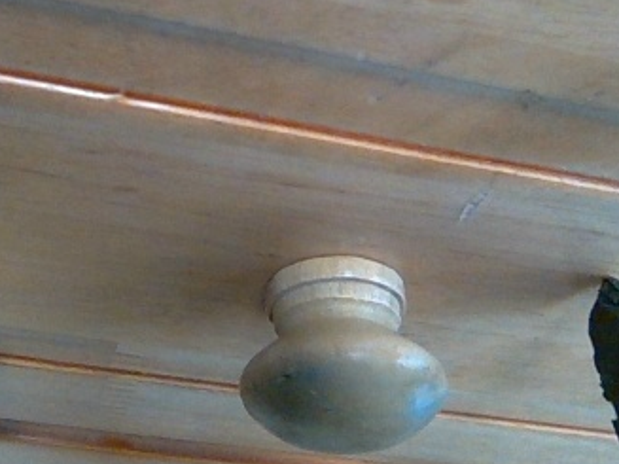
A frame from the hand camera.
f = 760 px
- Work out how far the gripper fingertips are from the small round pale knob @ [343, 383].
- 0.017 m
